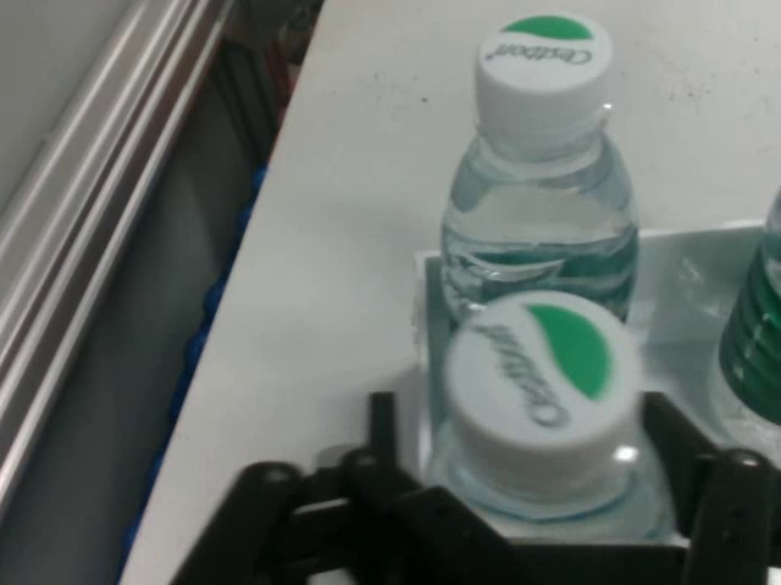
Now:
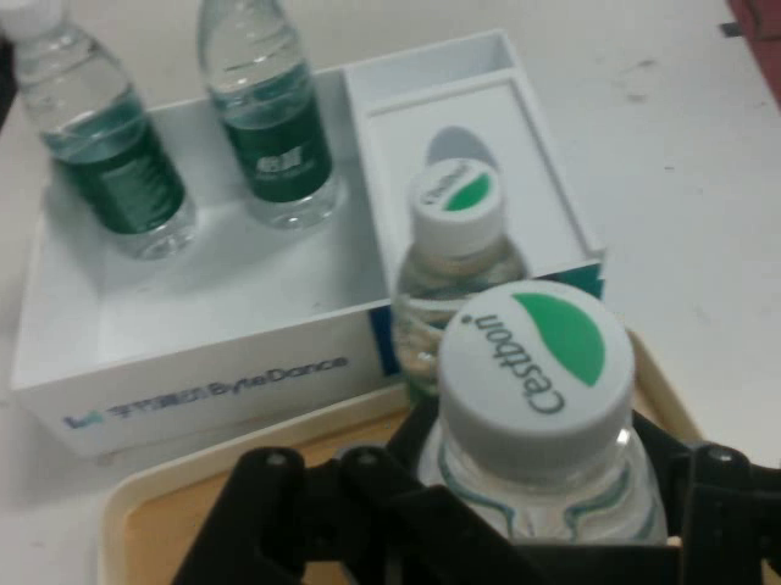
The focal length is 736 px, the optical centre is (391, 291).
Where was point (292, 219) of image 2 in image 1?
out of view
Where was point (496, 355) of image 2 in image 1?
moved
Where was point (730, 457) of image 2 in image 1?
on the gripper
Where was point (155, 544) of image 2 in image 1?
out of view
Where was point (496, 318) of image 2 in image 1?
moved
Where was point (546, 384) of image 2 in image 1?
moved
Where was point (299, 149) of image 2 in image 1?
out of view
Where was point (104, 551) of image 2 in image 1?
out of view
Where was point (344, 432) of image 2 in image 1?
out of view
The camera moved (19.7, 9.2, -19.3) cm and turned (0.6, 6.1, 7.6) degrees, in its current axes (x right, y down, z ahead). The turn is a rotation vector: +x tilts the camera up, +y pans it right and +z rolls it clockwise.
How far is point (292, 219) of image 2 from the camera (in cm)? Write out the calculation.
Match in image 1: out of view, so can't triangulate
Depth ~ 49.3 cm
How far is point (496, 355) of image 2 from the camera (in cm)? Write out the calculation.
Match in image 1: it moved, so can't triangulate
Depth ~ 13.9 cm
